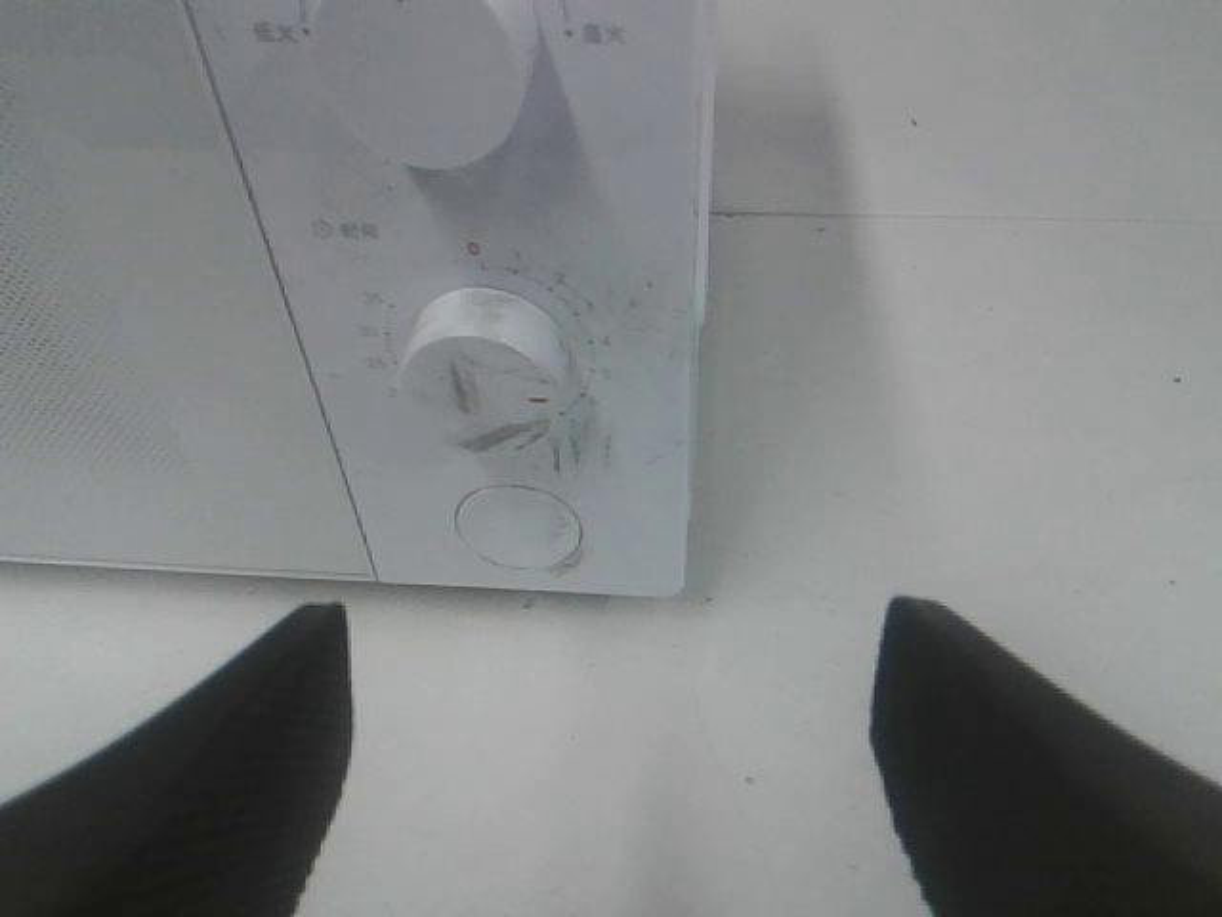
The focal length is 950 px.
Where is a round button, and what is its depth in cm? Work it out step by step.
Pixel: (520, 530)
Opposite edges: (454, 522), (582, 532)
Size in pixels = sqrt((582 - 454)^2 + (532 - 522)^2) = 128 px
Real size: about 3.6 cm
Depth = focal length * real size / size in pixels = 950 * 3.6 / 128 = 26.7 cm
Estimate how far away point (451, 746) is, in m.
0.271
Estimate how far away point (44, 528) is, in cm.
28.8
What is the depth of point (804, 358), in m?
0.395
